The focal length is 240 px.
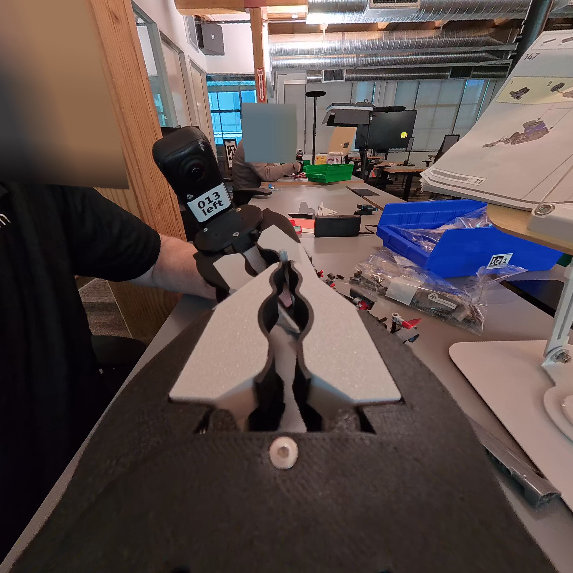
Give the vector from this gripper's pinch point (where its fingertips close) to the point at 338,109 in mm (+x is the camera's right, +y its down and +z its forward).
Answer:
(334, -1119, 1390)

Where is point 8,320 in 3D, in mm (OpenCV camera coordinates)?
(-264, 32, 229)

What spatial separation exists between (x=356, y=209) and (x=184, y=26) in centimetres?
545.2

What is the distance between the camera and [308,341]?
0.264ft

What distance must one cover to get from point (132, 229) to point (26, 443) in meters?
0.288

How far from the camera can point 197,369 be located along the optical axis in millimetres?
71

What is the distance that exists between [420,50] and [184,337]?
7.447m

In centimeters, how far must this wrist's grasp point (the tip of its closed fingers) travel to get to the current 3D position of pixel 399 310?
29.3

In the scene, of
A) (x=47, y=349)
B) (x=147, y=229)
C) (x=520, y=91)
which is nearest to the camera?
(x=47, y=349)

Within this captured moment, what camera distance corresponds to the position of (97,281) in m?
2.140

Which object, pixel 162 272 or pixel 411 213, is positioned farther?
pixel 411 213

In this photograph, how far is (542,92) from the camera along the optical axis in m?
0.265

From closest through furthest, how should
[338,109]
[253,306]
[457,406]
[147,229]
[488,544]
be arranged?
[488,544]
[457,406]
[253,306]
[147,229]
[338,109]

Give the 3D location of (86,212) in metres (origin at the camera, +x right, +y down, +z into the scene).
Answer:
(-0.276, -0.102, 0.333)

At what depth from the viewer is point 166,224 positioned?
636 millimetres

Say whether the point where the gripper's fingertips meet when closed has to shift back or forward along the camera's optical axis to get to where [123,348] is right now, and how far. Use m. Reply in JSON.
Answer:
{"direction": "forward", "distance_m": 0.373}

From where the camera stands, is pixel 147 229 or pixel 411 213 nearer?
pixel 147 229

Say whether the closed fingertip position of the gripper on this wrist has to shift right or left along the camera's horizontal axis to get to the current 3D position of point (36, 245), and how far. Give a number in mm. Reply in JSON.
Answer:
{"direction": "left", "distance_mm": 271}

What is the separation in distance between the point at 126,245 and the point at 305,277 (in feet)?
1.234

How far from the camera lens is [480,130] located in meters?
0.303

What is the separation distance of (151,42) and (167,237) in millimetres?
4614

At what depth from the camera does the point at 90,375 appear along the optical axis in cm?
31.9

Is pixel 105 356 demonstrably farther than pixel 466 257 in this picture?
Yes

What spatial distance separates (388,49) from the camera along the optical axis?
4.936 metres

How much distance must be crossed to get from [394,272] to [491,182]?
0.210m

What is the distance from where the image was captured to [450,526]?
0.133 ft

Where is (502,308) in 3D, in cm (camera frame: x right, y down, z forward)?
(33.9, 3.5, 37.8)
